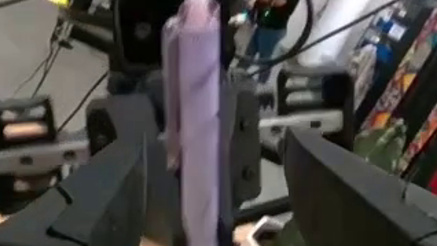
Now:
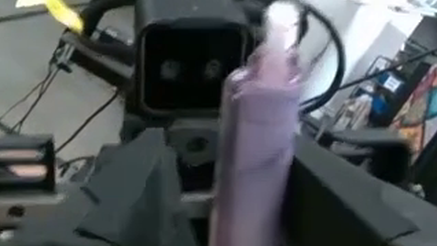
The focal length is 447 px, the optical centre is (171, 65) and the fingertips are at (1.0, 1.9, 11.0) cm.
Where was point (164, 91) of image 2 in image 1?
[140, 50]
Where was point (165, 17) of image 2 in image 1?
out of view
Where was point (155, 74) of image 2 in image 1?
[131, 36]
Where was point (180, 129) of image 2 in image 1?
[155, 80]
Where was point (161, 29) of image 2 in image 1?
out of view
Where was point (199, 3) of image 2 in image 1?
out of view
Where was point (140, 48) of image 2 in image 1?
[115, 15]
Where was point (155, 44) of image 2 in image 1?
[127, 10]
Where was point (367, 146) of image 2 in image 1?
[319, 78]
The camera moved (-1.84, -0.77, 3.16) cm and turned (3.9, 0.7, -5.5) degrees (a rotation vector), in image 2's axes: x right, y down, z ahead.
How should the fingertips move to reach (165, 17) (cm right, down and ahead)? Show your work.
Match in image 1: out of view, so can't triangulate
Estimated depth ~ 18.6 cm
Right of the camera = (x - centre x) * depth / focal length = (165 - 171) * 18.6 / 447 = -0.2 cm
Down from the camera = (y - centre y) * depth / focal length = (17 - 65) * 18.6 / 447 = -2.0 cm
From the fingertips = (right, down, depth) - fingertips = (-0.2, -2.0, 18.6) - (1.0, 1.9, 11.0) = (-1.2, -3.9, 7.6) cm
Between the fingers? no
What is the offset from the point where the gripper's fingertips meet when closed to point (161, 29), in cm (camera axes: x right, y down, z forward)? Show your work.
Match in image 1: out of view, so can't triangulate
Estimated depth ~ 18.7 cm
Right of the camera = (x - centre x) * depth / focal length = (161 - 171) * 18.7 / 447 = -0.4 cm
Down from the camera = (y - centre y) * depth / focal length = (29 - 65) * 18.7 / 447 = -1.5 cm
From the fingertips = (right, down, depth) - fingertips = (-0.4, -1.5, 18.7) - (1.0, 1.9, 11.0) = (-1.4, -3.4, 7.7) cm
Between the fingers? no
